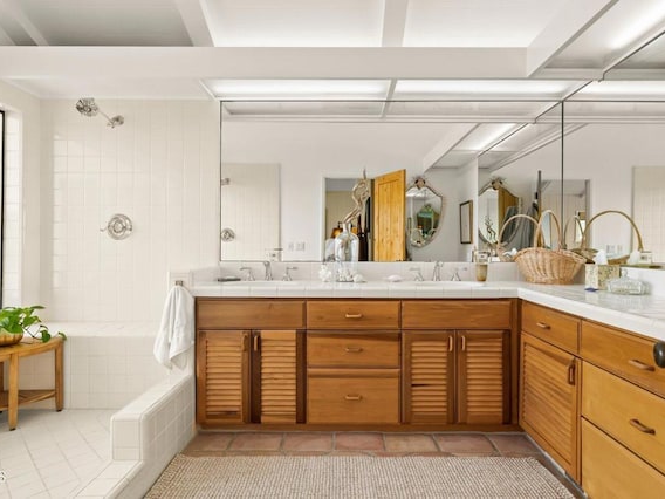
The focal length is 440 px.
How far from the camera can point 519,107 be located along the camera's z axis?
3.11 metres

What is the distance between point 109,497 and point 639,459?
1.97m

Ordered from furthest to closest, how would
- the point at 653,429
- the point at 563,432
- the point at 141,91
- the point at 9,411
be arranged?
the point at 141,91
the point at 9,411
the point at 563,432
the point at 653,429

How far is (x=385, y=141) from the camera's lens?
3202mm

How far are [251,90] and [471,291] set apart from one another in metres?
1.99

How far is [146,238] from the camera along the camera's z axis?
3.27 meters

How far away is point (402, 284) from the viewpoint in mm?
2891

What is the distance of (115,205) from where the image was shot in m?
3.26

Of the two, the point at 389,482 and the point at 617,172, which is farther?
the point at 617,172

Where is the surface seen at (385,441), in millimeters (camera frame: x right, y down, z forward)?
(313, 1126, 2574)

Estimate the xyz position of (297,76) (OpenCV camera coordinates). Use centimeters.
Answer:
(-22, -109, 276)

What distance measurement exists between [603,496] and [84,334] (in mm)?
2945

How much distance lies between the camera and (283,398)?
8.56ft

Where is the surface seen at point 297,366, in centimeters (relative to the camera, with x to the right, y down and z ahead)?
(-21, 70, 261)

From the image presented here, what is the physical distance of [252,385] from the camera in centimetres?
261

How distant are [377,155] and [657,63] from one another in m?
1.66

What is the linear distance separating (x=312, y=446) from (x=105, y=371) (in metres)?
1.43

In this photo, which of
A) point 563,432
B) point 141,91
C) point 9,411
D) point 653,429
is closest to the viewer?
point 653,429

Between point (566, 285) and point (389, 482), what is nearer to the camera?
point (389, 482)

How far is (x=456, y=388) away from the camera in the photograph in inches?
103

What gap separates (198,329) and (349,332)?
910mm

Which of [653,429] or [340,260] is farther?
[340,260]

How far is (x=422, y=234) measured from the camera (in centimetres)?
318
